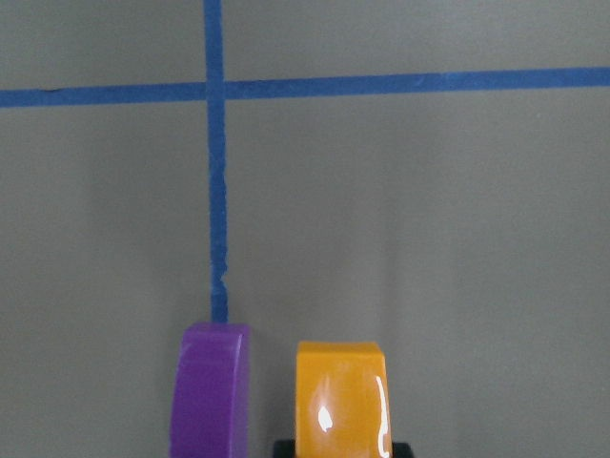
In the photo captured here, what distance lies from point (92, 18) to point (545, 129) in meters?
0.252

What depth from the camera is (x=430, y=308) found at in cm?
23.6

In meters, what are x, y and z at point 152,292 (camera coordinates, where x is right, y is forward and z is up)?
(-0.087, 0.248, -0.036)

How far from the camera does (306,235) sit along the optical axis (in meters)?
0.240

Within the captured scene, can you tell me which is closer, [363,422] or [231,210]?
[363,422]

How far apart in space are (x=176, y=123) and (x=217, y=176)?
37 millimetres

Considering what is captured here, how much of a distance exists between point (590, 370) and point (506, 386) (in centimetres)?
4.4

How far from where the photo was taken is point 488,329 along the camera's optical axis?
234 mm

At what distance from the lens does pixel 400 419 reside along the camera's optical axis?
238 mm

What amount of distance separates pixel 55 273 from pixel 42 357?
50 millimetres

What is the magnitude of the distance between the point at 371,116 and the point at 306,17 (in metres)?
0.064

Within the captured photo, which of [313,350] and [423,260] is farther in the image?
[423,260]

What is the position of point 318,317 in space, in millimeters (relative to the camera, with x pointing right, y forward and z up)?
(7, 241, -49)

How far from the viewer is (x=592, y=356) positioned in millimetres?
230

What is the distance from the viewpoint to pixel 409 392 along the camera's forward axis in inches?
9.36

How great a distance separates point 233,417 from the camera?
0.207 metres

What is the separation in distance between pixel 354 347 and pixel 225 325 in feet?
0.317

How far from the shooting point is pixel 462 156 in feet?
0.761

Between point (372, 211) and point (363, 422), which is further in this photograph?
point (372, 211)

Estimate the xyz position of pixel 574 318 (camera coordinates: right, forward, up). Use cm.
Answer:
(14.0, 23.0, -4.7)

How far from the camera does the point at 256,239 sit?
0.794 ft
